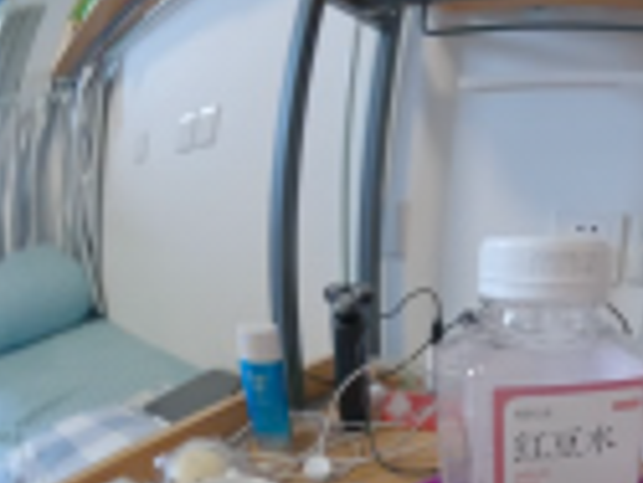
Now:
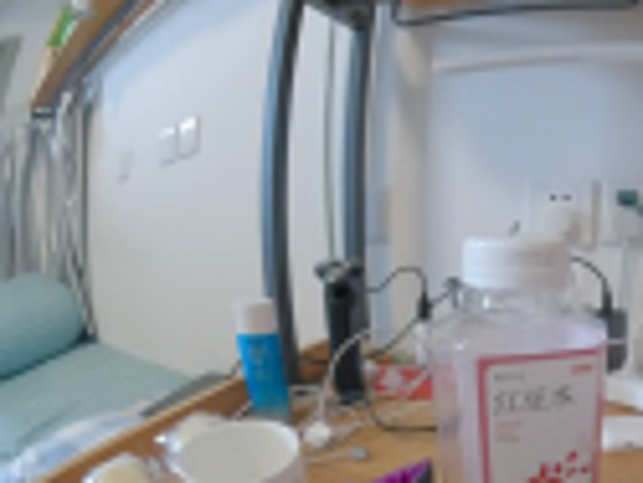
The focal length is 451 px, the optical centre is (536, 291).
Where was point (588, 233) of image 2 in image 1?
[614, 269]
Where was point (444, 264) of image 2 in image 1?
[462, 292]
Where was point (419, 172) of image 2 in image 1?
[440, 189]
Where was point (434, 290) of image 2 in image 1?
[449, 316]
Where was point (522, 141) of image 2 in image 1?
[551, 166]
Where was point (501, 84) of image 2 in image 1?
[533, 103]
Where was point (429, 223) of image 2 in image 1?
[448, 244]
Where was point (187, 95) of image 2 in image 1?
[208, 82]
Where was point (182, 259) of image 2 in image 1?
[194, 251]
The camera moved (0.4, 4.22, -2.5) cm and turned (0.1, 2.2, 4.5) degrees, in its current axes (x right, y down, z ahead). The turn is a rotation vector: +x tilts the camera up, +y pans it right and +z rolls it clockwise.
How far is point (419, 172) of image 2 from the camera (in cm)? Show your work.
Match in image 1: (440, 189)
Lens distortion: too large to triangulate
Depth by eye ~ 59.1 cm
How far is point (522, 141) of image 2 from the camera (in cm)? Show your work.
Match in image 1: (551, 166)
Lens distortion: too large to triangulate
Depth by eye ~ 56.0 cm
